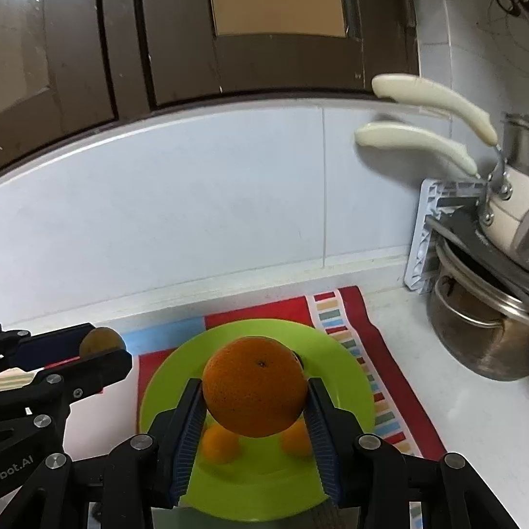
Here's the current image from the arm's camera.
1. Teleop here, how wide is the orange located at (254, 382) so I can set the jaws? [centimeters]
~3.9 centimeters.
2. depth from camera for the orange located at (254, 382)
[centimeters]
~10.6 centimeters.
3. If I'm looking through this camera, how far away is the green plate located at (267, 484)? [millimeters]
~212 millimeters.
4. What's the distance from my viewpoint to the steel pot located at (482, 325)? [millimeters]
~209 millimeters.
